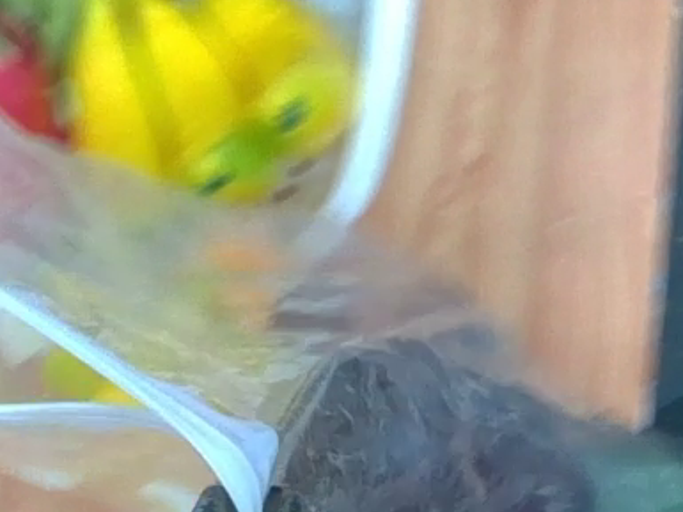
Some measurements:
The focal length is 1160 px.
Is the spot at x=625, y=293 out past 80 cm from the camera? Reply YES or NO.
NO

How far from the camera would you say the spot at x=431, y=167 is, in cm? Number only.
47.7

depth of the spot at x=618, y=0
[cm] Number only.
47.6

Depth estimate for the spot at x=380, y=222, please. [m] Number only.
0.477

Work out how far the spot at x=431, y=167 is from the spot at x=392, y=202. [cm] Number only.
2.1

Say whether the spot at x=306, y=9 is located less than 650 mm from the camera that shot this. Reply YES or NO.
YES

